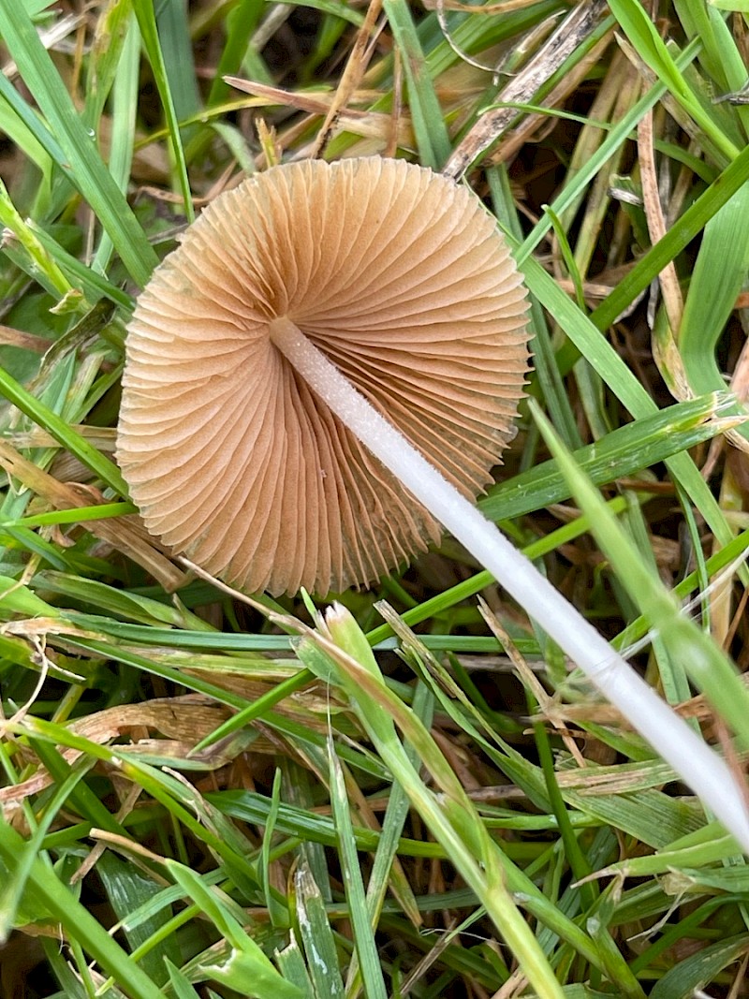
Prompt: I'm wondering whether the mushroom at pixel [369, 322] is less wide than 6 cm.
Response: Yes

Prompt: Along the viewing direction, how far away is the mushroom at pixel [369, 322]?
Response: 8.8 cm

